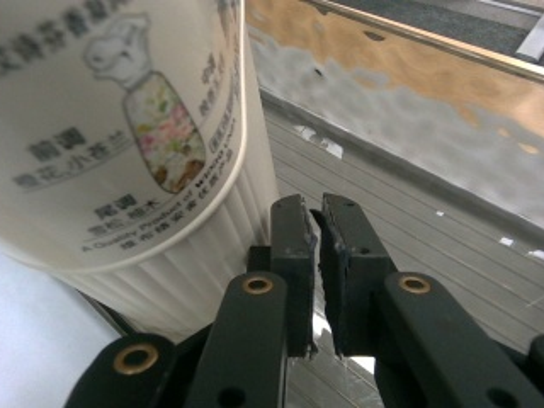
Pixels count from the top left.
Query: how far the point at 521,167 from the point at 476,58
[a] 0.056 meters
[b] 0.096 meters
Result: a
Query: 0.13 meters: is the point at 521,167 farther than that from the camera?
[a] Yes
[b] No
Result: a
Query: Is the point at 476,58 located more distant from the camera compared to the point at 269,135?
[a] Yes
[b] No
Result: b
